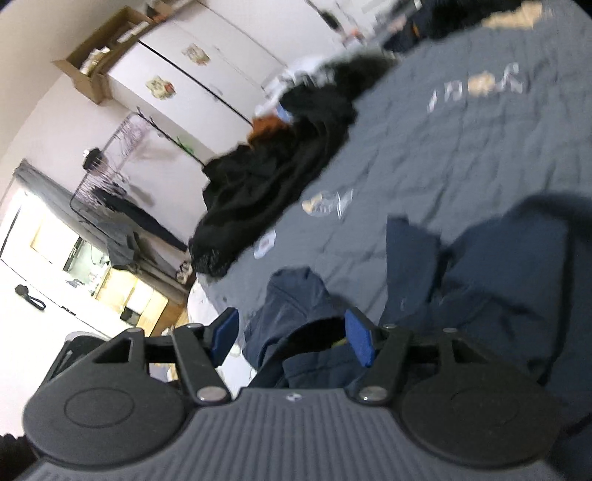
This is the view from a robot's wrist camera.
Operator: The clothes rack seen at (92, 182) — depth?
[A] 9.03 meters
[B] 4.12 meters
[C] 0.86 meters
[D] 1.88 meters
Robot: D
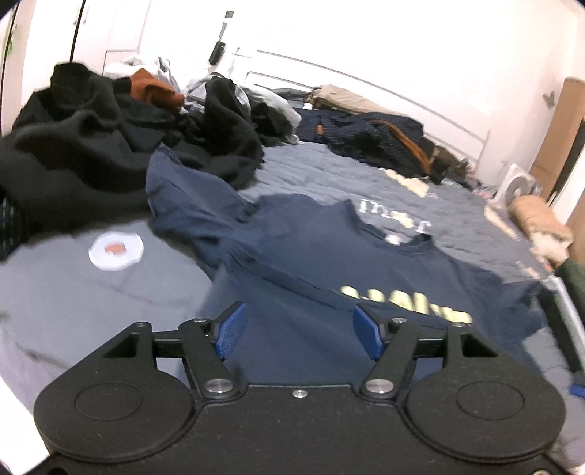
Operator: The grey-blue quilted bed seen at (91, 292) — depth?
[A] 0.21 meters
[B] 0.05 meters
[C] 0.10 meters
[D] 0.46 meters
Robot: A
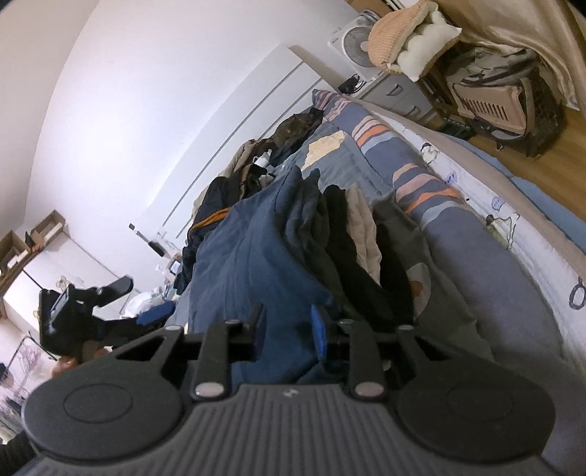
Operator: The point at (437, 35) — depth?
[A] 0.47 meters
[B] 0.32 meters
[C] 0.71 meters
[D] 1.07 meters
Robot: C
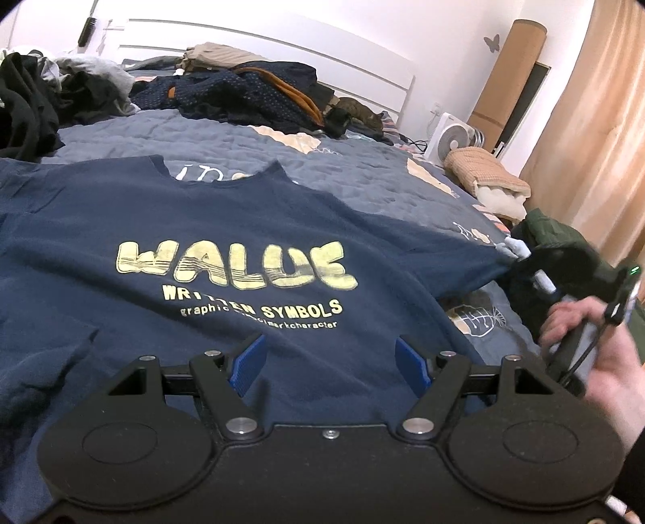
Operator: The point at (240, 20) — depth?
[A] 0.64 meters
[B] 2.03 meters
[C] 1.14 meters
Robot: C
